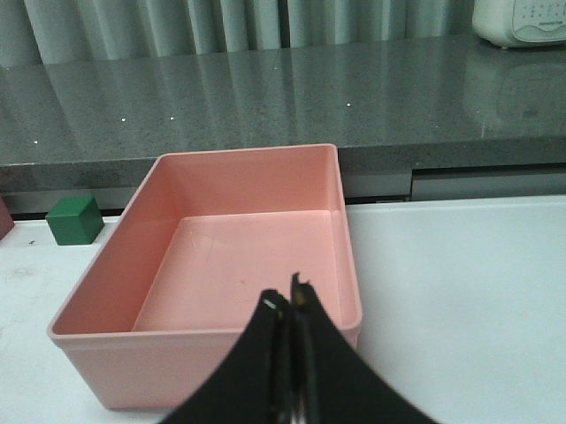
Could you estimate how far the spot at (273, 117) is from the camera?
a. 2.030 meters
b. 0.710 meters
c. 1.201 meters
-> b.
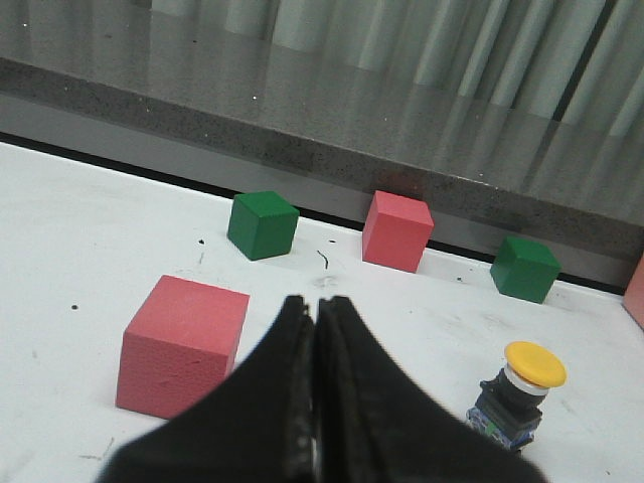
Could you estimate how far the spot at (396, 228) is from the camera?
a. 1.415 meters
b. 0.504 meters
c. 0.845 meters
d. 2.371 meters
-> b.
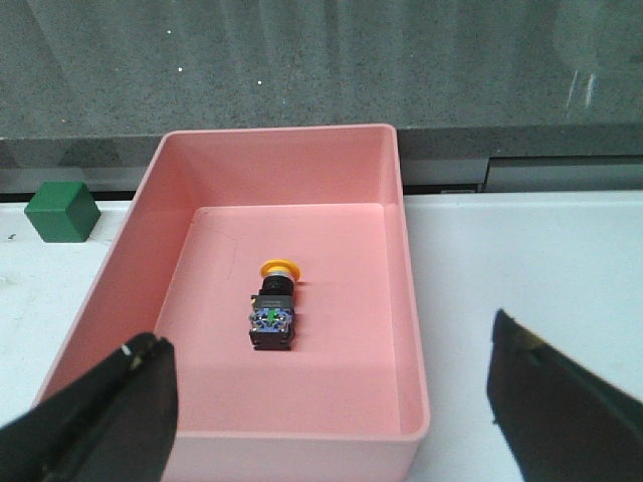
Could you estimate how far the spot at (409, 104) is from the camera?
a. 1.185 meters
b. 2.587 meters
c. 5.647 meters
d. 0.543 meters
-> d.
